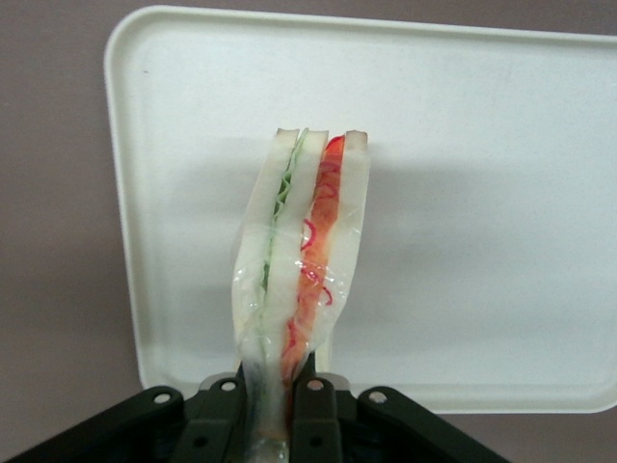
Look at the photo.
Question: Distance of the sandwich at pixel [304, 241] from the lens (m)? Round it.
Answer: 0.13 m

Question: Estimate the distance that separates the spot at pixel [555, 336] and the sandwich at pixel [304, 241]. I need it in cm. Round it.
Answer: 25 cm

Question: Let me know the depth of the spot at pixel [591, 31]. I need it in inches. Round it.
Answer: 9 in

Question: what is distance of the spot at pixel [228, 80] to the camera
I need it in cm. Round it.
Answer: 22 cm

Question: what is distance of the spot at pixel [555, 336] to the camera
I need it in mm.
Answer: 284 mm

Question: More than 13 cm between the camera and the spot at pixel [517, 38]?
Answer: yes

